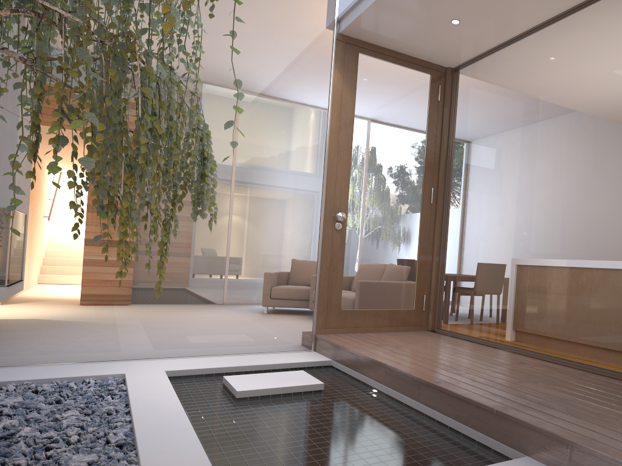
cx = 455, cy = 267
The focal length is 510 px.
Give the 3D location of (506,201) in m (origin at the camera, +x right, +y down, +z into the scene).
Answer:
(0.40, -0.52, 4.04)

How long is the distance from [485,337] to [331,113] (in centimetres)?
224

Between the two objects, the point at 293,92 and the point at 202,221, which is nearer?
the point at 202,221

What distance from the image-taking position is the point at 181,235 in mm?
3588

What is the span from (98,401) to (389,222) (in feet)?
8.19

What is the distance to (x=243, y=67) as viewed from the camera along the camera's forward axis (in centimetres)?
377

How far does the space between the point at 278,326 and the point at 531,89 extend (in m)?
2.65

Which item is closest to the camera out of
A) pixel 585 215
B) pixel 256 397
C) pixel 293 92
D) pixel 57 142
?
pixel 57 142

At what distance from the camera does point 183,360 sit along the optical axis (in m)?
3.55

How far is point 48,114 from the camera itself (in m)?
3.15

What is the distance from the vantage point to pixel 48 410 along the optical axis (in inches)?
94.4

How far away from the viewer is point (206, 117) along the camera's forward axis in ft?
12.0

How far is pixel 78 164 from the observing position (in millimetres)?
3240

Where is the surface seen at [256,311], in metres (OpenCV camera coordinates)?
(-1.51, 0.34, 3.90)

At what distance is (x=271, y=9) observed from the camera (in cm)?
386

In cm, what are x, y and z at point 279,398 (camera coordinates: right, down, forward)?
(-98, 75, 291)

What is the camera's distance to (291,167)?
3999 millimetres

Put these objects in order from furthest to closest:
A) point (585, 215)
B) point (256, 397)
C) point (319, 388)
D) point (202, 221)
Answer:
point (202, 221) > point (585, 215) > point (319, 388) > point (256, 397)

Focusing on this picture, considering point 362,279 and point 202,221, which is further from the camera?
point 362,279

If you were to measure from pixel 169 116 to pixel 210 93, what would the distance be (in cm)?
220

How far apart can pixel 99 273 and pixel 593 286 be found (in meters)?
3.21

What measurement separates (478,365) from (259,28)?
2984 millimetres

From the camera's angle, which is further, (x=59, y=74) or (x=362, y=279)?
(x=362, y=279)
